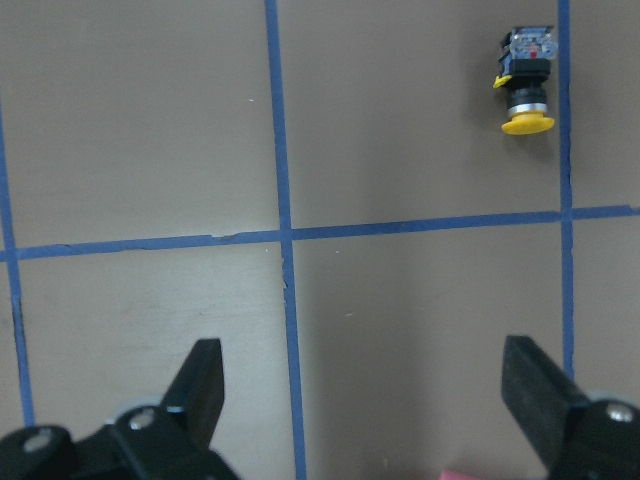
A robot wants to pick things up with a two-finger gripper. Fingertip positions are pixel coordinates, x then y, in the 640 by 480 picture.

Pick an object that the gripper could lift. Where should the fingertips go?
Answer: [[482, 82], [558, 82]]

